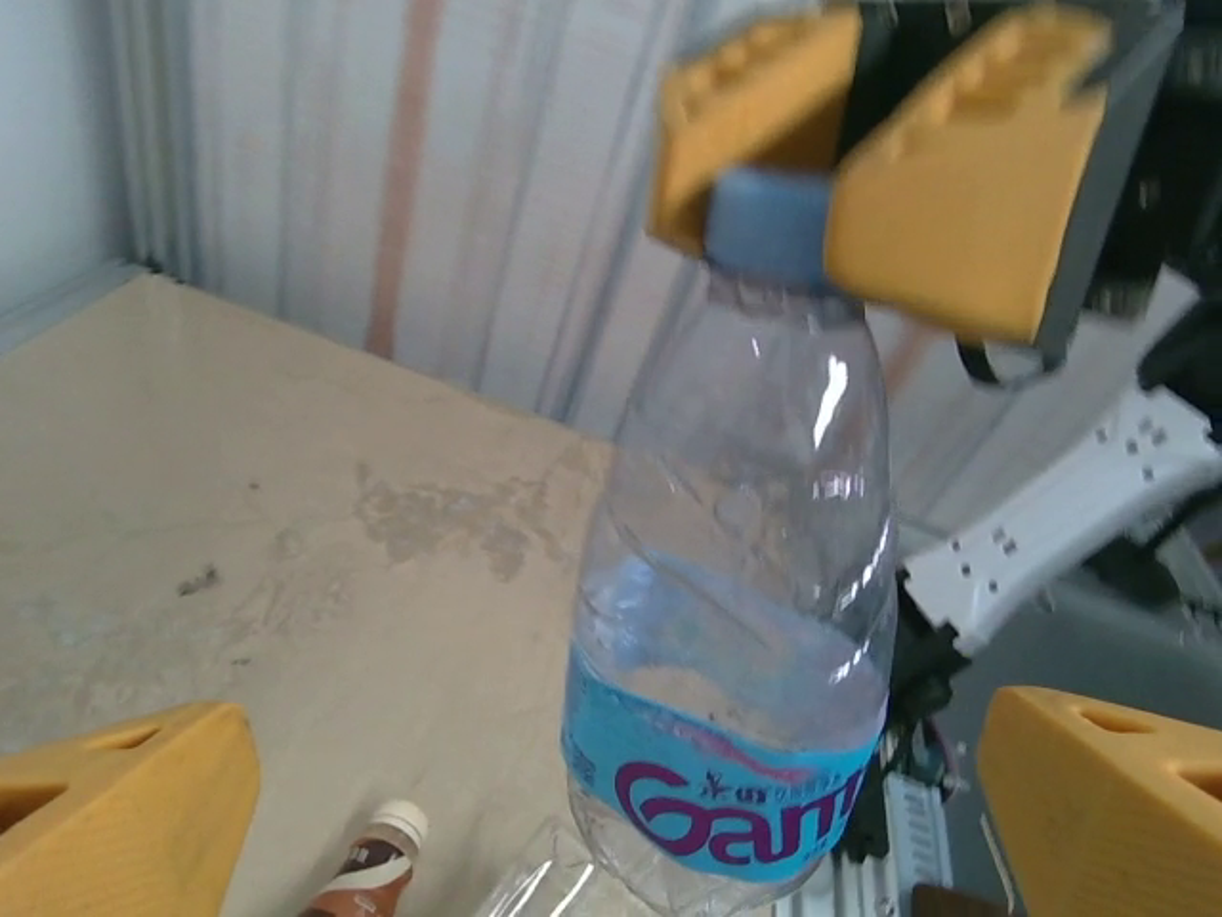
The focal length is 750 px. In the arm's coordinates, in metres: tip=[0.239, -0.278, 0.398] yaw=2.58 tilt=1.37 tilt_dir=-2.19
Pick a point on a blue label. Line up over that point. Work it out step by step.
Blue label: at (739, 810)
Spot straight below the gripper: below the image
Error right in the image: about 0.043 m
Error up in the image: about 0.021 m
Image right, in the arm's axes = (cos(yaw), sin(yaw)) = (cos(2.58), sin(2.58)) = (-0.846, 0.533)
Image up, in the arm's axes = (-sin(yaw), cos(yaw)) = (-0.533, -0.846)
Move = error right * image right + error up * image up = 0.043 * (-0.846, 0.533) + 0.021 * (-0.533, -0.846) = (-0.048, 0.005) m
Target = tip + move = (0.239, -0.278) + (-0.048, 0.005) = (0.191, -0.273) m
Length of the move = sqrt((-0.048)^2 + 0.005^2) = 0.048 m
Lined up already (within 0.02 m)? 0.048 >= 0.02, so no
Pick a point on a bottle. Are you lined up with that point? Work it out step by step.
Bottle: at (736, 612)
Spot straight below the gripper: below the image
Error right in the image: about 0.030 m
Error up in the image: about 0.040 m
Image right, in the arm's axes = (cos(yaw), sin(yaw)) = (cos(2.58), sin(2.58)) = (-0.846, 0.533)
Image up, in the arm's axes = (-sin(yaw), cos(yaw)) = (-0.533, -0.846)
Move = error right * image right + error up * image up = 0.030 * (-0.846, 0.533) + 0.040 * (-0.533, -0.846) = (-0.047, -0.018) m
Target = tip + move = (0.239, -0.278) + (-0.047, -0.018) = (0.192, -0.296) m
Length of the move = sqrt((-0.047)^2 + (-0.018)^2) = 0.050 m
Lined up (within 0.02 m)? 0.050 >= 0.02, so no
